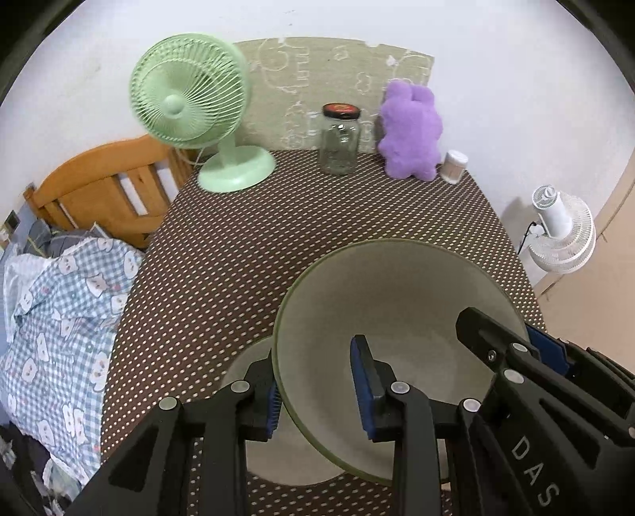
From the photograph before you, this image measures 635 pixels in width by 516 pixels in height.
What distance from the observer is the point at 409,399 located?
2.64 inches

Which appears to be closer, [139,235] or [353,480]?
[353,480]

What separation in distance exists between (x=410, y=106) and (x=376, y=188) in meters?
0.20

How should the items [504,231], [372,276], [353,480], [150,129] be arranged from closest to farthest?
[372,276]
[353,480]
[150,129]
[504,231]

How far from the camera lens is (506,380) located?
50mm

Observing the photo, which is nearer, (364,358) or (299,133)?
(364,358)

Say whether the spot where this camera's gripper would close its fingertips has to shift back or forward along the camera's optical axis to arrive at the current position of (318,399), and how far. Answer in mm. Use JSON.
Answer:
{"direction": "back", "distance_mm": 34}

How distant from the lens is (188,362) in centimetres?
25.3

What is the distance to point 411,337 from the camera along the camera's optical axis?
0.460ft

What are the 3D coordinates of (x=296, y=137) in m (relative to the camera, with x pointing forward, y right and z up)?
(0.508, -0.056, 0.327)

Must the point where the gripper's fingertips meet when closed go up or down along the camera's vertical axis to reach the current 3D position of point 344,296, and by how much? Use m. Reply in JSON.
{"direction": "up", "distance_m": 0.024}

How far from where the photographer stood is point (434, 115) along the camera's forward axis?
1.257 ft

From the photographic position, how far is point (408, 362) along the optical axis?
13.6 centimetres

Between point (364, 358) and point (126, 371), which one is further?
point (126, 371)

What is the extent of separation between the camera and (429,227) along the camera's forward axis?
15.50 inches

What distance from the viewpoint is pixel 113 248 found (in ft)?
2.00

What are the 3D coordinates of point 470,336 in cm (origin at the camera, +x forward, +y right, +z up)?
(9.9, 7.3, -2.9)

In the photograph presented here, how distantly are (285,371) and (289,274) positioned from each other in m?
0.24

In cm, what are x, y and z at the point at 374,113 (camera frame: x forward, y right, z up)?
(45.3, 12.3, 36.6)

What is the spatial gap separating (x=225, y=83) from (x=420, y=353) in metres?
0.37

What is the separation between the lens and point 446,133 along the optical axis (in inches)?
18.55

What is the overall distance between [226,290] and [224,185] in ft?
0.77

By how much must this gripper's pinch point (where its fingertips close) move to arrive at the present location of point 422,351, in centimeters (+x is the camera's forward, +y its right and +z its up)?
(0.6, 6.3, -1.2)

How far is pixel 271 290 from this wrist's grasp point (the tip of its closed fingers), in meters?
0.20

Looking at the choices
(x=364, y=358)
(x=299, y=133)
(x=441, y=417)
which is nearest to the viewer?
(x=441, y=417)

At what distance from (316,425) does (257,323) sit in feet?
0.73

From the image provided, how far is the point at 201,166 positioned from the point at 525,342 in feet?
2.04
